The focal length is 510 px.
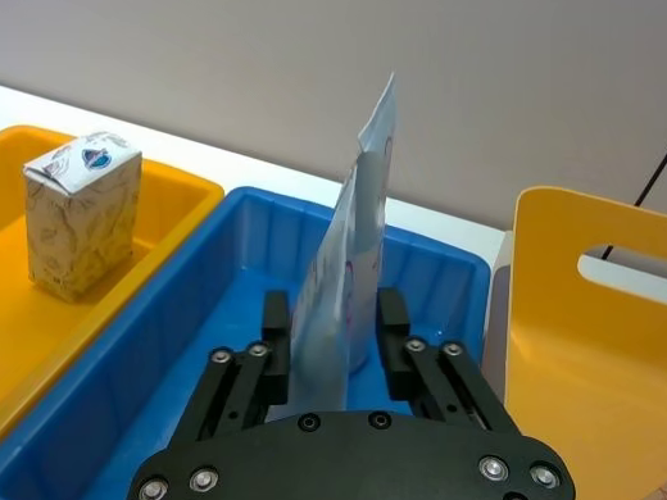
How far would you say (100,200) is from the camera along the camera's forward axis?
0.27m

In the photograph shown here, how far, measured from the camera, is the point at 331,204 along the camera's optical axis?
470 millimetres

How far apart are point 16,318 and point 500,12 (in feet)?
1.31

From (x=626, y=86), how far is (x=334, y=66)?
0.773 ft

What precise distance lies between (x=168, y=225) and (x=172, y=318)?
100 mm

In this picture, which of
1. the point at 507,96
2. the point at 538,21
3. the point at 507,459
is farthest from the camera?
the point at 507,96

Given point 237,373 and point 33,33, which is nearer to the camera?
point 237,373

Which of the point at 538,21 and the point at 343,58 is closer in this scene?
the point at 538,21

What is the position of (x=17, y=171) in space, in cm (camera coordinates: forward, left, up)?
(33.2, 21.4, 5.4)

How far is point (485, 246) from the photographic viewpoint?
45.1 cm

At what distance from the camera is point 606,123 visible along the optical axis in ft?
1.36

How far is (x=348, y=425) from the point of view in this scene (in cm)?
11.6

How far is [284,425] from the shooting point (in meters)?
0.12

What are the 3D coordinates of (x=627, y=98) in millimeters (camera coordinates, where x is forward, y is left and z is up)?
(401, -232, 120)

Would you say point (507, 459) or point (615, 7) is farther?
point (615, 7)

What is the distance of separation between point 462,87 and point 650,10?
0.14 metres

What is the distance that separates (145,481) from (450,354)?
8.8cm

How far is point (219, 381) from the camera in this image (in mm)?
139

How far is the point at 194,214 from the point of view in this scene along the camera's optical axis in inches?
11.58

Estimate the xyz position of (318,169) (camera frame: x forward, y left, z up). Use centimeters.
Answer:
(51.1, 1.5, 8.1)

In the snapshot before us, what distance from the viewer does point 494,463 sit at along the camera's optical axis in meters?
0.11

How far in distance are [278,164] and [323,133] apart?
63 mm

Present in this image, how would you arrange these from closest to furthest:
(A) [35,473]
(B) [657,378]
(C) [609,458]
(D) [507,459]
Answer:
(D) [507,459]
(A) [35,473]
(C) [609,458]
(B) [657,378]
